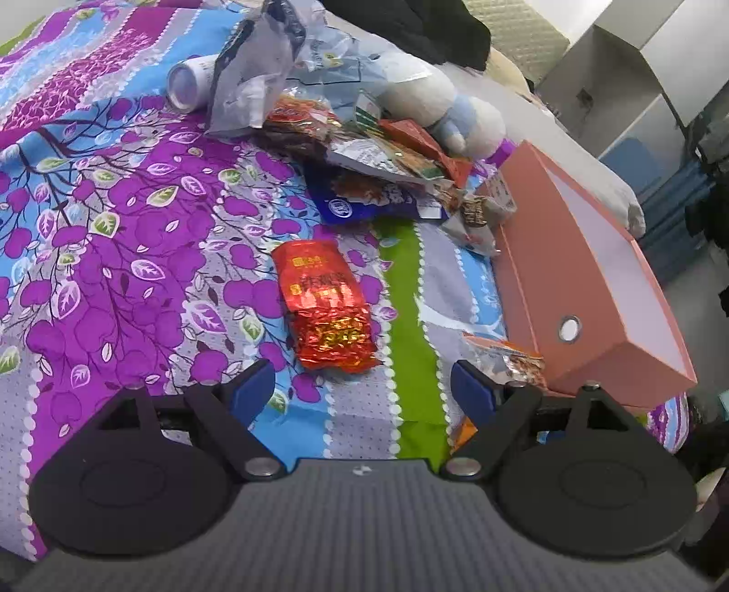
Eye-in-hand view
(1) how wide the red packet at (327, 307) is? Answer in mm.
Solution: 49 millimeters
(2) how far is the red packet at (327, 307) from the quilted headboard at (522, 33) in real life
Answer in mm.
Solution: 2124 millimeters
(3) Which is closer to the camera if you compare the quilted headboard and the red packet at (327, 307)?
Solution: The red packet
